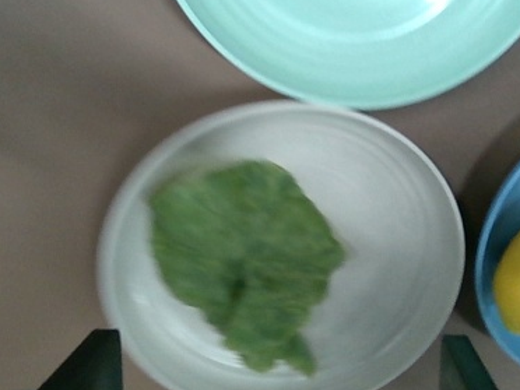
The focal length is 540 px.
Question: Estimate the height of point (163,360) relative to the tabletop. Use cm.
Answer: approximately 2.1 cm

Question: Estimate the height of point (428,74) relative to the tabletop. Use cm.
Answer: approximately 1.7 cm

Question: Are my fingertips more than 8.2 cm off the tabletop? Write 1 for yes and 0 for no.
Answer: 1

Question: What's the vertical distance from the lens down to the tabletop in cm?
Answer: approximately 28.0 cm

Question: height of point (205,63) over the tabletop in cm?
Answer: approximately 0.0 cm

